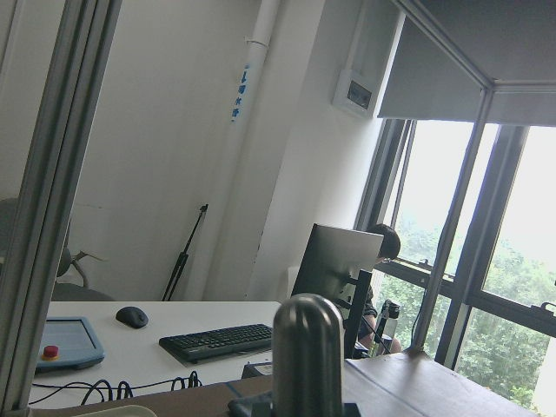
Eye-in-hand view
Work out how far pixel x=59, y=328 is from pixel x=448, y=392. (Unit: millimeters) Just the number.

1050

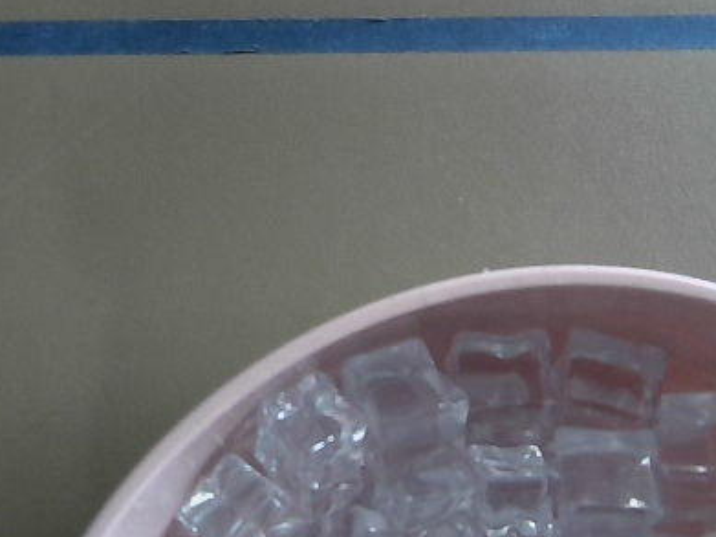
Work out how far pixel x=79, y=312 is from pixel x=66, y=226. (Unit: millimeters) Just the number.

25

